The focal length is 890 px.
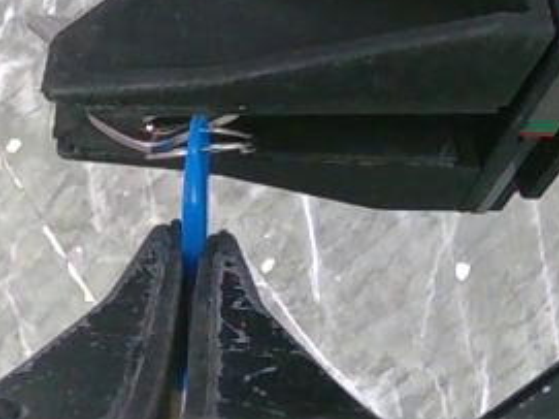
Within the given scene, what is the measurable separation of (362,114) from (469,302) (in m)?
0.341

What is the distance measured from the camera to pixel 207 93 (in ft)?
0.490

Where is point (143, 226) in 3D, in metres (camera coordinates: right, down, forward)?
(-0.070, 0.008, 0.454)

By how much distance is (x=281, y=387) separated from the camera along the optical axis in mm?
84

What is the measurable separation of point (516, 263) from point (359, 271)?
0.291 feet

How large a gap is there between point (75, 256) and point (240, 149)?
0.995 feet

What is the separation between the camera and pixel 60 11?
0.440m

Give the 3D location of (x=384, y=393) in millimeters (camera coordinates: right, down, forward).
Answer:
(55, 96, 485)

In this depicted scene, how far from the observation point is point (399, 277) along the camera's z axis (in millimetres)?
483

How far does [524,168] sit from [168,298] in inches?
4.00

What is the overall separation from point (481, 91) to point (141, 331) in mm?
79

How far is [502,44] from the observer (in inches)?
5.54

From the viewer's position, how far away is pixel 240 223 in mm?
465

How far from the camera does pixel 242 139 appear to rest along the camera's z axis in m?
0.163

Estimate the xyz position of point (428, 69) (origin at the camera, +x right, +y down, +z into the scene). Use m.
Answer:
(0.024, -0.023, 0.146)

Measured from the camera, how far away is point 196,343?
0.096 metres

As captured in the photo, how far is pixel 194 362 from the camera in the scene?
0.092 m
